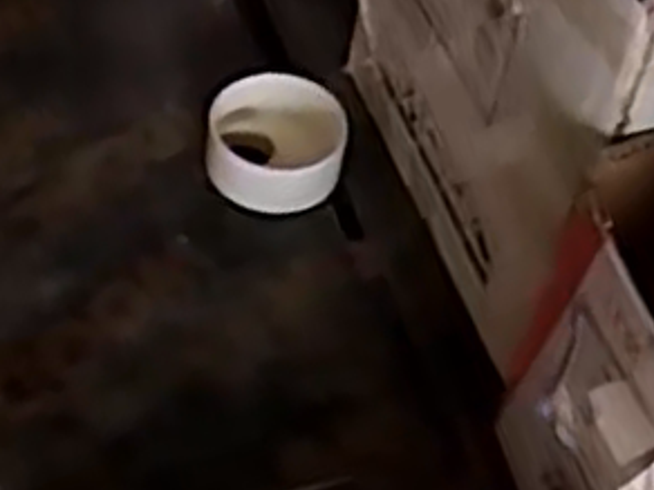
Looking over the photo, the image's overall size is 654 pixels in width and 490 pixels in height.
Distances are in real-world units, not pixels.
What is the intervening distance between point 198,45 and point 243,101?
108 millimetres

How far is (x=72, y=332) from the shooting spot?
1.028 m

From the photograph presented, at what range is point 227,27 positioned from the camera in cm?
124.5

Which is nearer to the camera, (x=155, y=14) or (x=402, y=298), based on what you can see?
(x=402, y=298)

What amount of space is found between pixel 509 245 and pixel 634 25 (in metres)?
0.341

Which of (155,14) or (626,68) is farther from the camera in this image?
(155,14)

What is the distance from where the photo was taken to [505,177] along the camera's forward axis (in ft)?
3.633

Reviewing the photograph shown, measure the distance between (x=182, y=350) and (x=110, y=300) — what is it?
65 mm

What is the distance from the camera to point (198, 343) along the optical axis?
104.5 centimetres

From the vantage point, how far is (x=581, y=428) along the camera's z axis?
2.803 ft

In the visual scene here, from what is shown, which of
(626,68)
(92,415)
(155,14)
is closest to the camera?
(626,68)

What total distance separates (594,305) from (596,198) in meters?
0.060

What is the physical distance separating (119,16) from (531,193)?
389mm

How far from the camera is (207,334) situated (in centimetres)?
105.3

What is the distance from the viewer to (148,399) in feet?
3.302

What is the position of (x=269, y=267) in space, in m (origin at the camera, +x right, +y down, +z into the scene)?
(-0.044, 0.017, 1.105)

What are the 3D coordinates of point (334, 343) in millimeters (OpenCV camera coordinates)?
(5, 71, 1057)

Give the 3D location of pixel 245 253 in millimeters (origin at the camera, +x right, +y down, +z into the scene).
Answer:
(-63, 7, 1113)

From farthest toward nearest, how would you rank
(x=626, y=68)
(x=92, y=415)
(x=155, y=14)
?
(x=155, y=14), (x=92, y=415), (x=626, y=68)

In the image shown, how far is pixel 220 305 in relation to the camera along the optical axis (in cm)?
107.2

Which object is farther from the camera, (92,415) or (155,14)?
(155,14)

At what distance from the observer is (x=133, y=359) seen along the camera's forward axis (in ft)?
3.367

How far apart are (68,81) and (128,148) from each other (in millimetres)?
116
